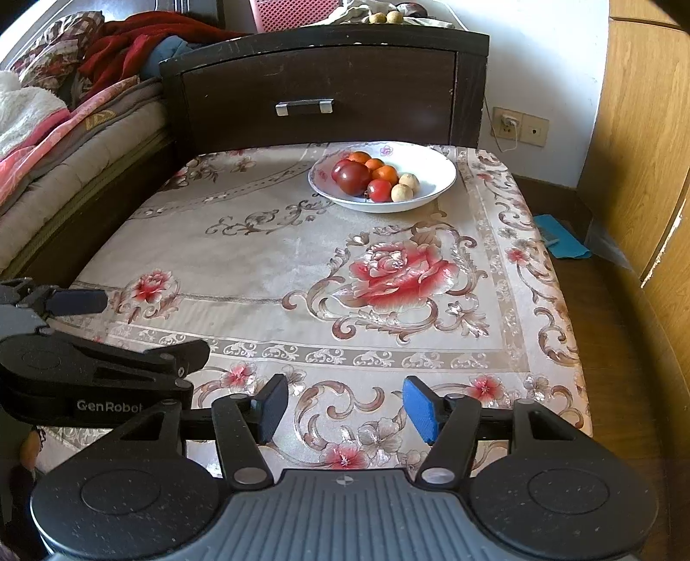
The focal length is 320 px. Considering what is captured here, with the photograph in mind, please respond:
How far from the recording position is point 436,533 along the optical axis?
0.041 m

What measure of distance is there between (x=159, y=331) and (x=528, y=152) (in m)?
0.975

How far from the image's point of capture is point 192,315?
280 millimetres

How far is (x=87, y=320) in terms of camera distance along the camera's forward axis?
0.914ft

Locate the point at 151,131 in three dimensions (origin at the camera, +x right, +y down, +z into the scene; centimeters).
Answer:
(-37.0, -32.6, 45.7)

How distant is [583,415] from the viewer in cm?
17.7

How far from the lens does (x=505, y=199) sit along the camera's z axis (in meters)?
0.366

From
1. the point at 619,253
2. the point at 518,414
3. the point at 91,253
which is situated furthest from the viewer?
the point at 619,253

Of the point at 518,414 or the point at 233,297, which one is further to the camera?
the point at 233,297

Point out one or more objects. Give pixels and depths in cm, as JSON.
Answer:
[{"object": "blue cloth", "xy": [561, 244], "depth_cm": 74.7}, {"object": "white bowl", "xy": [435, 170], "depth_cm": 38.6}]

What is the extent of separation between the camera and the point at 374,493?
52 mm

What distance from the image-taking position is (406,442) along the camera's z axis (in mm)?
191

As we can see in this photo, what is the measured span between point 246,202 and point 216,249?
10.2 cm

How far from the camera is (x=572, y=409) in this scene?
0.598 feet

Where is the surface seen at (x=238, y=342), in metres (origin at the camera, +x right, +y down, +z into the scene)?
(-0.091, 0.032, 0.257)

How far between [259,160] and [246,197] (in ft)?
0.368

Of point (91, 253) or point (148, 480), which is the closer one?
point (148, 480)

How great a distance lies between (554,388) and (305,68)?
51.3 centimetres
